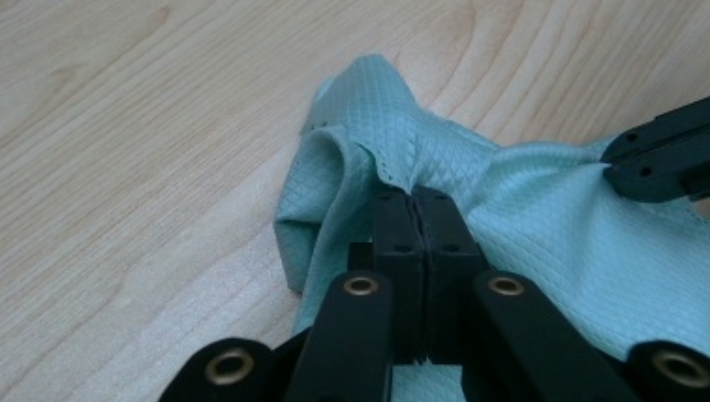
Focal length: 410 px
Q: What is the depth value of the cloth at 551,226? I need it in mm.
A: 96 mm
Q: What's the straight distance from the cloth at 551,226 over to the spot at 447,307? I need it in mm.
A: 38 mm
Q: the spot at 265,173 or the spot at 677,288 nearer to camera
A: the spot at 677,288
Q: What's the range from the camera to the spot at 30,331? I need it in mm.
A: 129 mm
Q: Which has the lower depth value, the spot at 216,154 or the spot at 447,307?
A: the spot at 447,307
